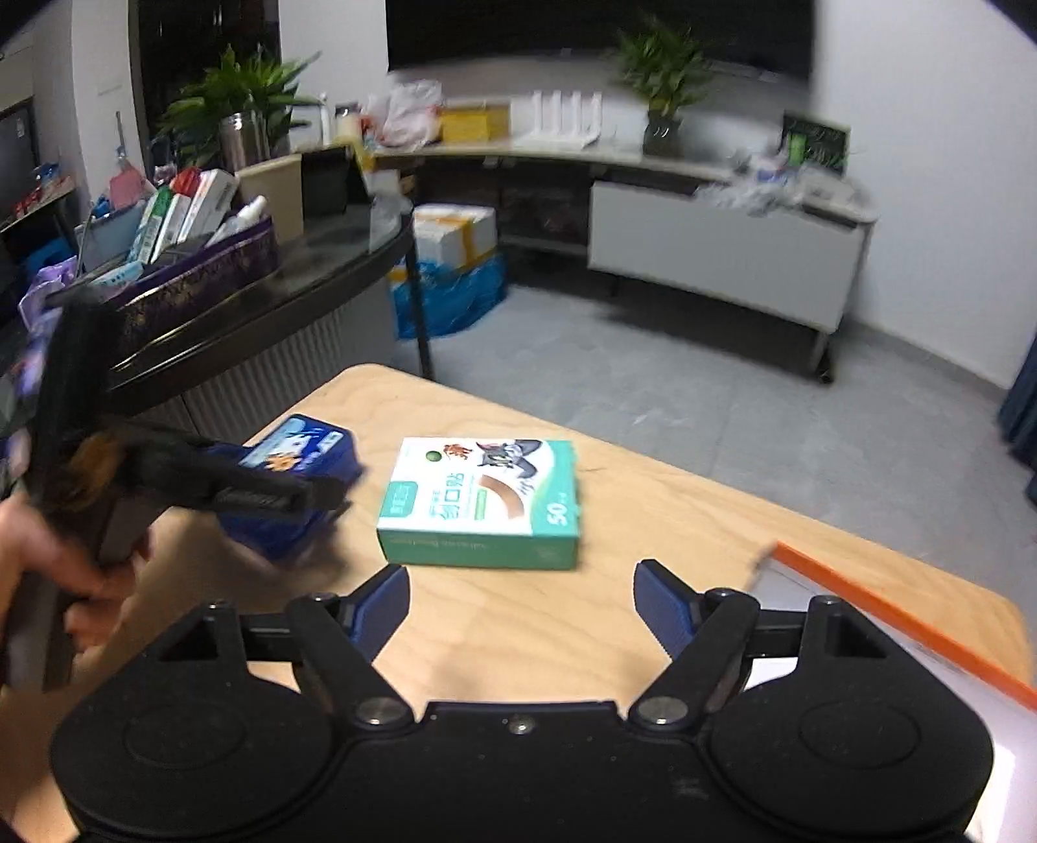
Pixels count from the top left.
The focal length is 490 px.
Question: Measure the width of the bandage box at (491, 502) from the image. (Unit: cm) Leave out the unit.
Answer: 9.9

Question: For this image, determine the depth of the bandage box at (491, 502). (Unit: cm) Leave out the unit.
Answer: 24.1

